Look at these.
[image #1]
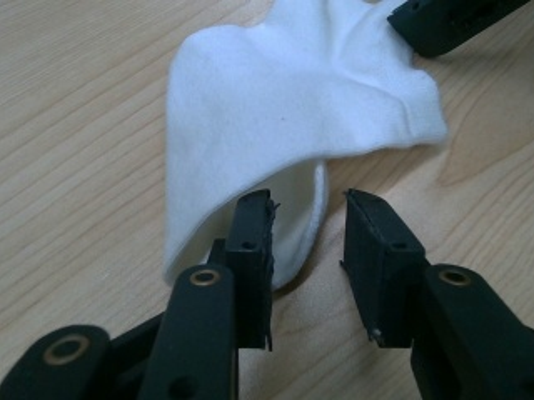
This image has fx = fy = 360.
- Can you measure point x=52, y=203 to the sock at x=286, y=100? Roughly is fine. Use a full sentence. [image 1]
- distance from point x=52, y=203 to the sock at x=286, y=100 is roughly 95 mm
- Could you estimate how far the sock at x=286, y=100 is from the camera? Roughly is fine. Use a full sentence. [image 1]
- The camera sees the sock at x=286, y=100 at a depth of 98 mm.
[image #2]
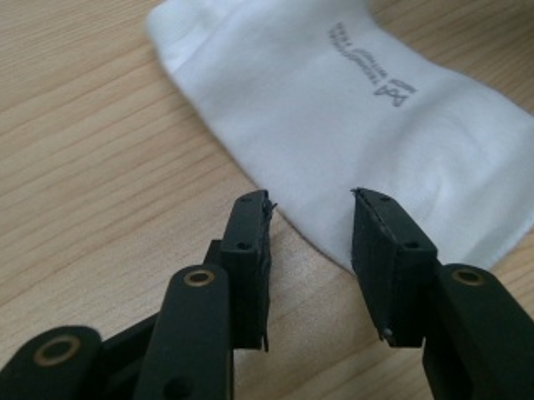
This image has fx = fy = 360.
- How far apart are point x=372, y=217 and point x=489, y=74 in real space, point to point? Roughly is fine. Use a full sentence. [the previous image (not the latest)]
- The Euclidean distance from point x=372, y=217 to point x=489, y=74 measures 96 mm.
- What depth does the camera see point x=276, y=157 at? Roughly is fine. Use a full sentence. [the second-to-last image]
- Point x=276, y=157 sits 86 mm from the camera.
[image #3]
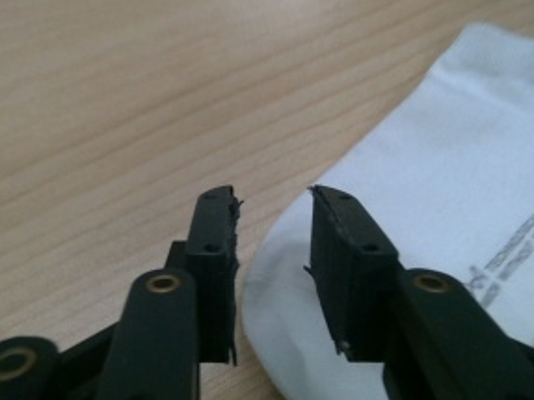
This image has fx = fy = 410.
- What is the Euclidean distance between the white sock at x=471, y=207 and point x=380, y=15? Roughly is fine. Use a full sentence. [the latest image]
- The actual distance between the white sock at x=471, y=207 and point x=380, y=15 is close to 97 mm.
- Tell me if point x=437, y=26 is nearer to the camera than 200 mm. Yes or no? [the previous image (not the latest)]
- Yes
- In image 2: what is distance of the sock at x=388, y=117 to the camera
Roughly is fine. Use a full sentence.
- The scene depth at the sock at x=388, y=117 is 128 mm.
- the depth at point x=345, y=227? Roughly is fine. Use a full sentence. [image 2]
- The camera is separated from point x=345, y=227 by 108 mm.
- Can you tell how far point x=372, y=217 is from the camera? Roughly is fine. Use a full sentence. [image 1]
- Point x=372, y=217 sits 81 mm from the camera.
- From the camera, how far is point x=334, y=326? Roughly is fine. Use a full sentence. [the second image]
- The distance between the camera and point x=334, y=326 comes out to 104 mm.
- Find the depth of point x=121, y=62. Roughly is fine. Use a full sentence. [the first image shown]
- Point x=121, y=62 has a depth from the camera of 161 mm.
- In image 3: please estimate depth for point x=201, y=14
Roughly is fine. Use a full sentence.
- The scene depth at point x=201, y=14 is 184 mm.
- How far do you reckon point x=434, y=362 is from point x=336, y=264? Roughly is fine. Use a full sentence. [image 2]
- Between point x=434, y=362 and point x=336, y=264, the distance is 46 mm.
